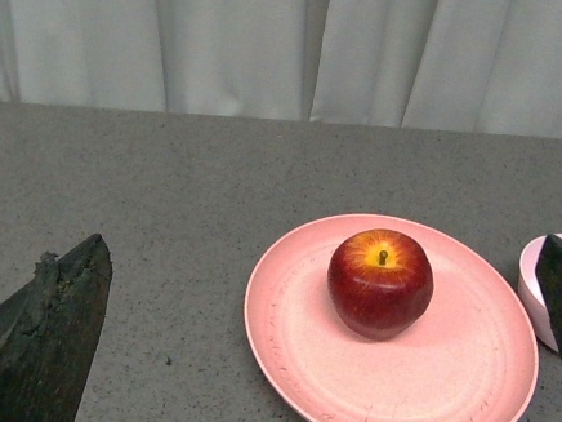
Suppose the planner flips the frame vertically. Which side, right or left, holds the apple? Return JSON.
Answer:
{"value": "right"}
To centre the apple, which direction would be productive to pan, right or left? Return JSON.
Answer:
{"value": "right"}
